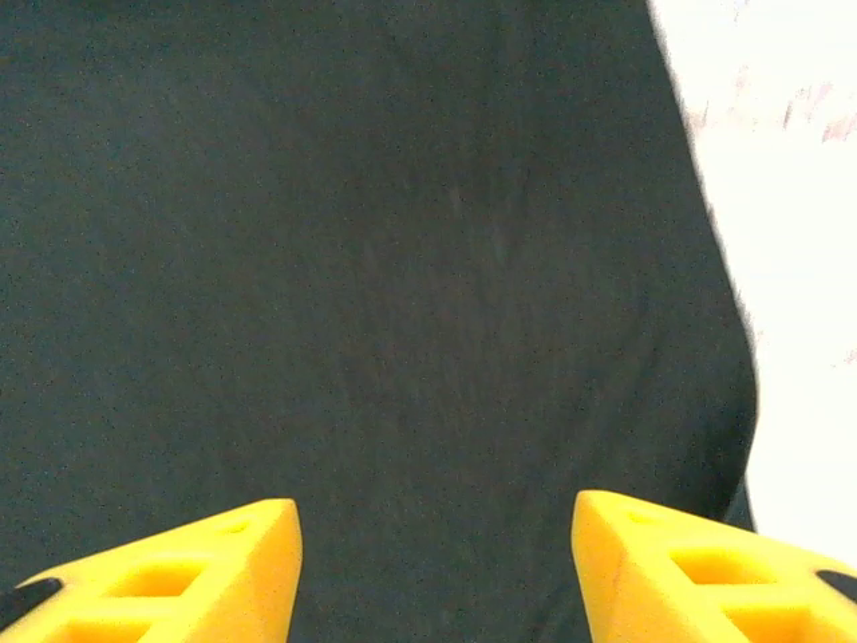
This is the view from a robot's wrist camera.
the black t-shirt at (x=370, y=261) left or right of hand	left
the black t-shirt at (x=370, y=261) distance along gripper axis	15.1 centimeters
